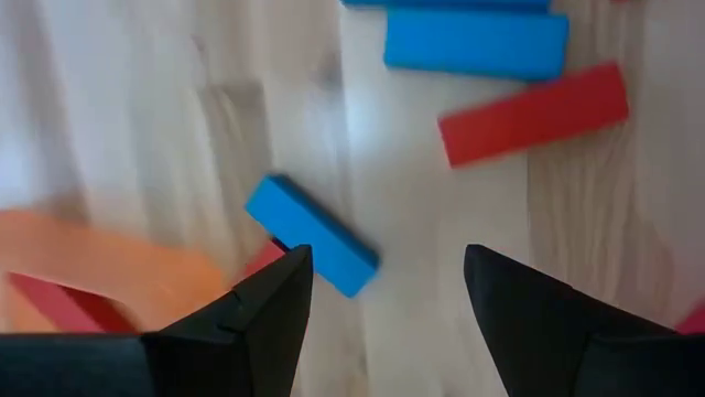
If a robot asked for the leftmost of the long blue block seen at (280, 205) and the red block seen at (576, 105) picked the long blue block seen at (280, 205), did it make a mistake?
no
To line the red block seen at (576, 105) up horizontally with the long blue block seen at (280, 205) in the image, which way should it slide, right or left?
left
